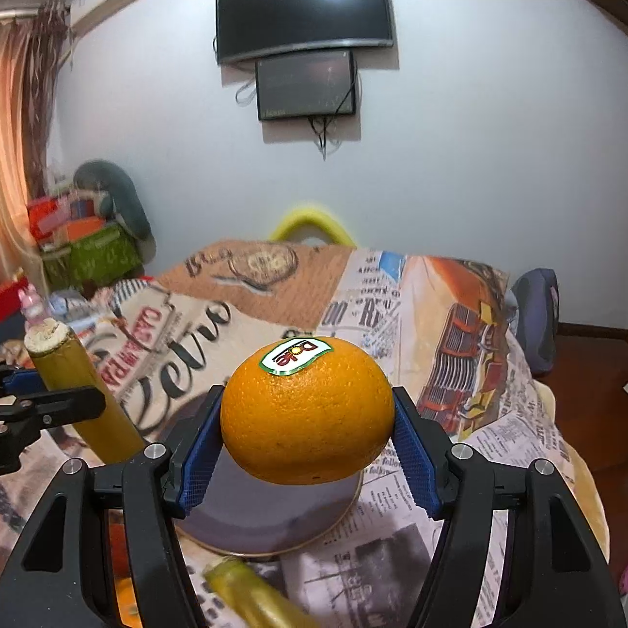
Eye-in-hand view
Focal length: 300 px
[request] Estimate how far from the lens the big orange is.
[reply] It's roughly 8.1 centimeters from the lens.
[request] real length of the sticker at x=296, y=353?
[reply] close to 2.1 centimeters
